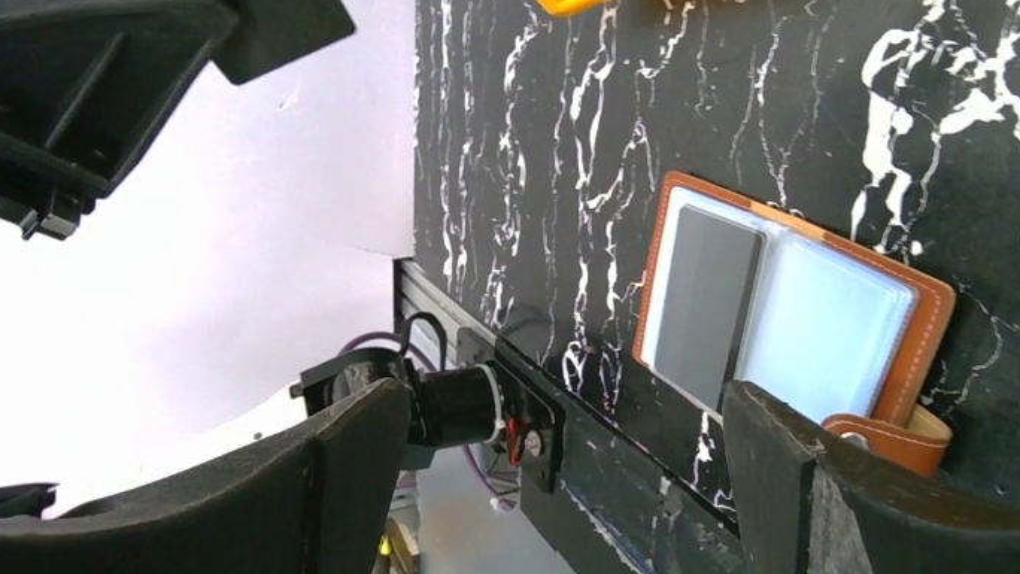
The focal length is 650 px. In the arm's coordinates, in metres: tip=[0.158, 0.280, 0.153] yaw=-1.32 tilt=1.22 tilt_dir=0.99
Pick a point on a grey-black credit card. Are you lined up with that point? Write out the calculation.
Grey-black credit card: pixel (713, 267)
Spot straight below the gripper: (898, 350)
Offset right in the picture ~ -0.094 m
Offset up in the picture ~ 0.025 m
Picture right, in the arm's axes = (cos(yaw), sin(yaw)) = (cos(-1.32), sin(-1.32)) = (0.248, -0.969)
Picture up, in the arm's axes = (-sin(yaw), cos(yaw)) = (0.969, 0.248)
Move = offset right * picture right + offset up * picture up = -0.094 * (0.248, -0.969) + 0.025 * (0.969, 0.248) = (0.001, 0.097) m
Target = tip + move = (0.158, 0.280) + (0.001, 0.097) = (0.159, 0.377) m
Distance to move = sqrt(0.001**2 + 0.097**2) = 0.097 m
Lined up (within 0.02 m)? 0.097 >= 0.02, so no
